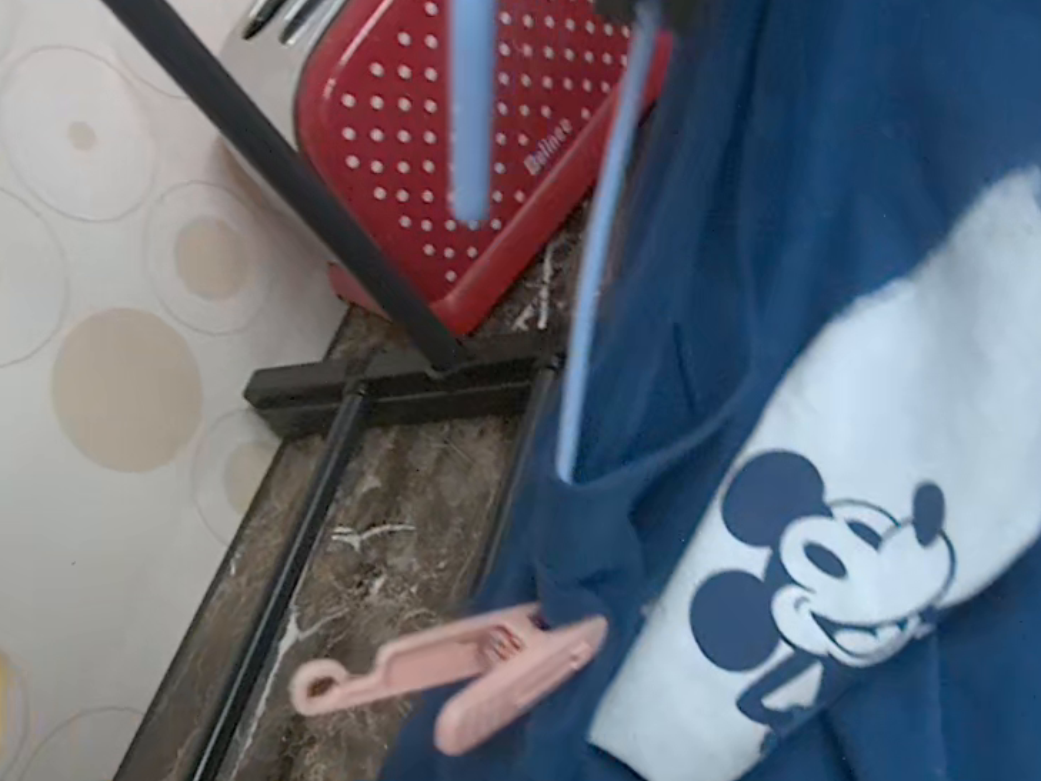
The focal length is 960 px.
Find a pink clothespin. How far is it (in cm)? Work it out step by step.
Position in the image: (507, 653)
Opposite edges: (438, 625), (473, 749)
Size in the image = √((473 − 438)² + (749 − 625)²) = 129 px
Real size ≈ 3.1 cm
Distance = focal length × real size ÷ size in the image = 960 × 3.1 ÷ 129 = 23.1 cm
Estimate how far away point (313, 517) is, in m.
0.59
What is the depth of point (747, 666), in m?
0.26
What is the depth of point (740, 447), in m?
0.25
